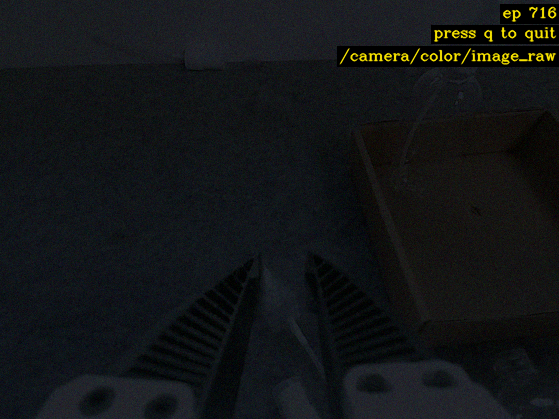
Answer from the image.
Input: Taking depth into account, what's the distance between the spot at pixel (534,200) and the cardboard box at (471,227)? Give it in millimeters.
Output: Approximately 57 mm.
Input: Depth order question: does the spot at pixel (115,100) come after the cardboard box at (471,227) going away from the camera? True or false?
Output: True.
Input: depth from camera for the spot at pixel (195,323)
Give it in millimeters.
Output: Approximately 100 mm.
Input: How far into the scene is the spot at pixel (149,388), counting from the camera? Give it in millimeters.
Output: Approximately 75 mm.
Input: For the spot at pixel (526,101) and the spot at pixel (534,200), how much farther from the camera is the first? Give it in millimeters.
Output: Approximately 76 mm.
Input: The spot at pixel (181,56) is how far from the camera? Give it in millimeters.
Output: Approximately 414 mm.
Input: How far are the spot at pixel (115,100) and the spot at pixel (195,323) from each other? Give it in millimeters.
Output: Approximately 341 mm.
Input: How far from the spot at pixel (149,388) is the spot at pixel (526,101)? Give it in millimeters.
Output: Approximately 413 mm.
